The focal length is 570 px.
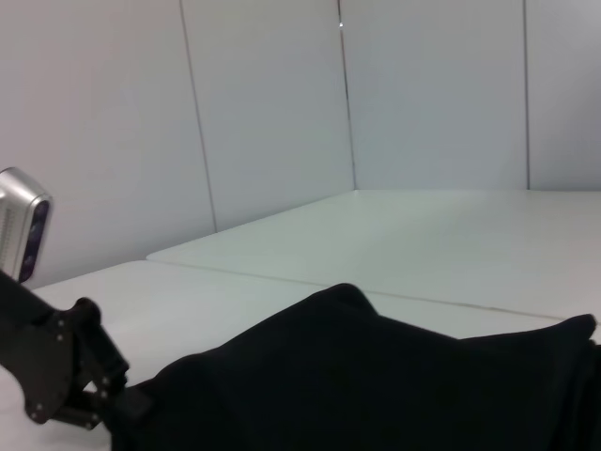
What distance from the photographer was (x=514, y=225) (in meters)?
0.837

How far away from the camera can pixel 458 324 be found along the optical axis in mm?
505

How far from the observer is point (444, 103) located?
1149mm

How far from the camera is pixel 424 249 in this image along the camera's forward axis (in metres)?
0.770

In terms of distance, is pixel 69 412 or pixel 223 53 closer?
pixel 69 412

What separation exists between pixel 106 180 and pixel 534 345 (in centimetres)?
74.4

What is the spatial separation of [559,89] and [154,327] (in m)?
0.799

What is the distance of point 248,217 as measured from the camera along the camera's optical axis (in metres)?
1.149

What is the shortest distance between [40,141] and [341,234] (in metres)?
0.482

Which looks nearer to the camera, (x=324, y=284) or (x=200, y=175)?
(x=324, y=284)

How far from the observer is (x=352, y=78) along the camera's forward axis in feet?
4.206

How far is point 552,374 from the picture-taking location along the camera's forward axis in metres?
0.374

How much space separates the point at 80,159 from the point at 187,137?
7.81 inches

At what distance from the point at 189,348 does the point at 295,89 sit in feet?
2.601

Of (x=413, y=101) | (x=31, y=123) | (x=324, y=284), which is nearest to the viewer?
(x=324, y=284)

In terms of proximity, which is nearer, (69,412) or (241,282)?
(69,412)

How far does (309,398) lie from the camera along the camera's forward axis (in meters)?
0.386

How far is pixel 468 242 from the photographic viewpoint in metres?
0.777

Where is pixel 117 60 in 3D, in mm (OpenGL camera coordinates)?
(-308, 272, -938)

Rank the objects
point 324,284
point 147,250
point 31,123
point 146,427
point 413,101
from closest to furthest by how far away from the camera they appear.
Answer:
point 146,427 → point 324,284 → point 31,123 → point 147,250 → point 413,101

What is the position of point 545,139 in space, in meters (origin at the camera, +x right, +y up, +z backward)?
(0.433, 0.158, -1.040)

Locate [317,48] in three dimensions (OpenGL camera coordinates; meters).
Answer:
(0.025, 0.386, -1.236)

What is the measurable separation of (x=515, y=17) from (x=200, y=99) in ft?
1.903
